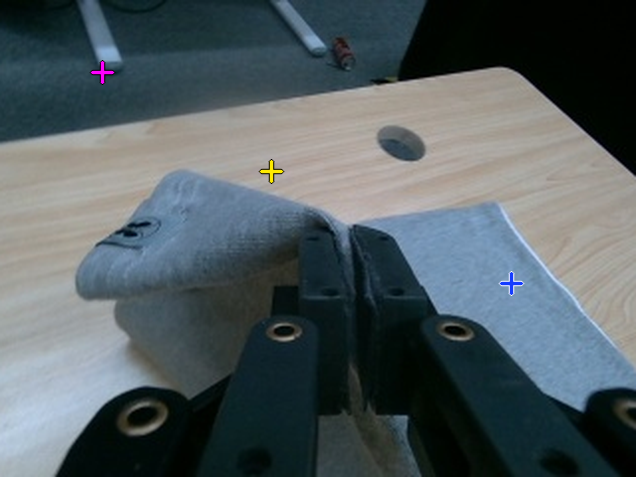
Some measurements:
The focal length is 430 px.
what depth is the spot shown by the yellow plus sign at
The depth is 36.0 cm.

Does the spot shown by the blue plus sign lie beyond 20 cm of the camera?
yes

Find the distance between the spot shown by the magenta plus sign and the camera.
Roughly 130.3 cm.

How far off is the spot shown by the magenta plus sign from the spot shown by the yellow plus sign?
I'd say 122.3 cm.

